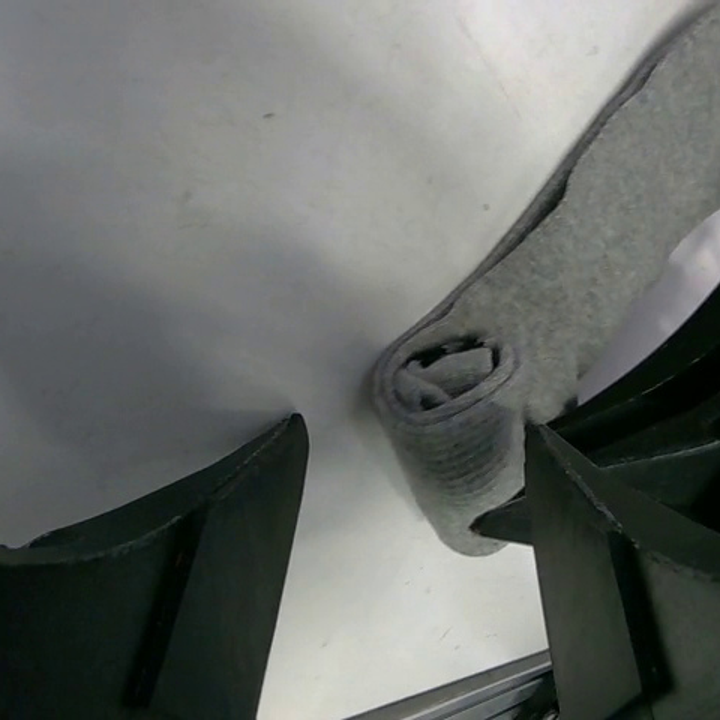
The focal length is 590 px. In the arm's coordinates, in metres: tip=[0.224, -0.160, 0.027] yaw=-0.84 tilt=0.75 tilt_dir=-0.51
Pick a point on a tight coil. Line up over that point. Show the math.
Tight coil: pixel (450, 392)
Where the gripper would land: (388, 411)
Offset right in the picture ≈ 0.018 m
Offset up in the picture ≈ 0.000 m
Picture right, in the arm's axes = (cos(yaw), sin(yaw)) = (cos(-0.84), sin(-0.84)) = (0.667, -0.745)
Picture up, in the arm's axes = (-sin(yaw), cos(yaw)) = (0.745, 0.667)
Move = offset right × picture right + offset up × picture up = 0.018 × (0.667, -0.745) + 0.000 × (0.745, 0.667) = (0.012, -0.013) m
Target = tip + move = (0.224, -0.160) + (0.012, -0.013) = (0.236, -0.173) m
Length of the move = √(0.012² + (-0.013)²) = 0.018 m
Already lined up (within 0.02 m)? 0.018 < 0.02, so yes
